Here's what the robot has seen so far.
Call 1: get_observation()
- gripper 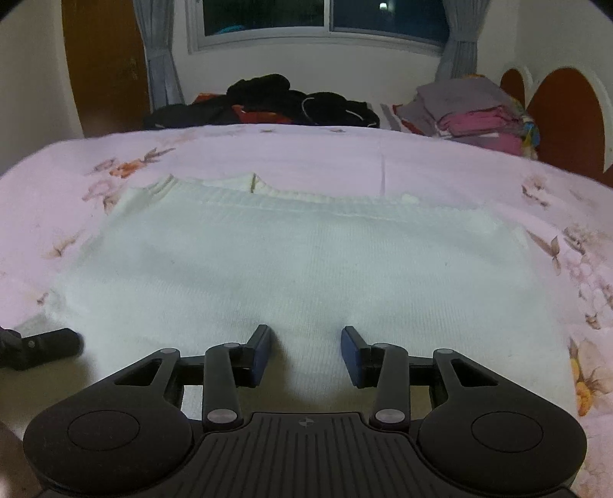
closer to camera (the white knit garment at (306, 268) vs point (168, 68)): The white knit garment at (306, 268)
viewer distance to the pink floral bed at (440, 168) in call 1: 30.7 cm
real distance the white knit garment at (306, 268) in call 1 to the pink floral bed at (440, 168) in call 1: 23.5 cm
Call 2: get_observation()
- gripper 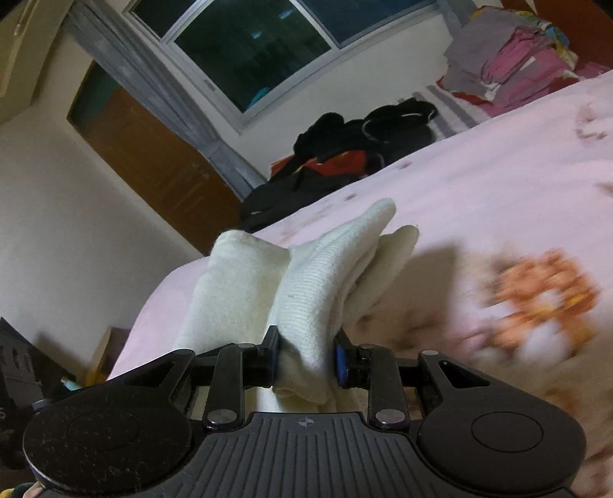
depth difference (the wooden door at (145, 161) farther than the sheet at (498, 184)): 173.9 cm
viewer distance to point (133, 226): 225.0 cm
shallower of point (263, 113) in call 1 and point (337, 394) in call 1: Point (337, 394) in call 1
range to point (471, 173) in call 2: 29.8 cm
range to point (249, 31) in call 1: 129.4 cm
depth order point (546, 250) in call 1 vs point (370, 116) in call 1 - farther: Point (370, 116) in call 1
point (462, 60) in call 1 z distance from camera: 117.1 cm
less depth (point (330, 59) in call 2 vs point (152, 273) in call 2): Point (330, 59) in call 2
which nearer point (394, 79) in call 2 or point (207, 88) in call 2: Point (394, 79) in call 2
